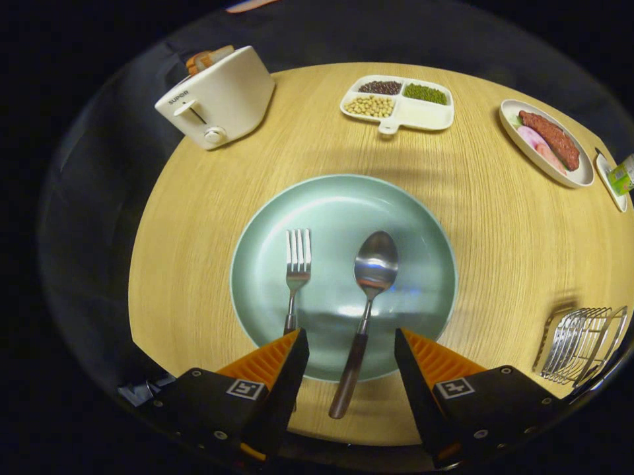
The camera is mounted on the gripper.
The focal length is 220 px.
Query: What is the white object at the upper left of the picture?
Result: It is a white toaster.
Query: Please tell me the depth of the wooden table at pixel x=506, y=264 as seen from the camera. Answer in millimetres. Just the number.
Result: 158
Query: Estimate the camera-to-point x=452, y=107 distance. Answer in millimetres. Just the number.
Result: 210
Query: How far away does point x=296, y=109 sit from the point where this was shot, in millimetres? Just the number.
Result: 302
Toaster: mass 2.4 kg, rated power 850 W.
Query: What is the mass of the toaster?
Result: 2.4 kg
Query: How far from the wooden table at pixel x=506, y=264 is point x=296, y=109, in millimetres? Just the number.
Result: 390
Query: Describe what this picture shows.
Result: A gripper's two black and orange fingers reach toward a pale green-blue plate holding a fork and a spoon, with a toaster, a divided dish of beans, a dish of meat and a wire rack around it.
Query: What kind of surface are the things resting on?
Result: They are on a light wood-grain table.
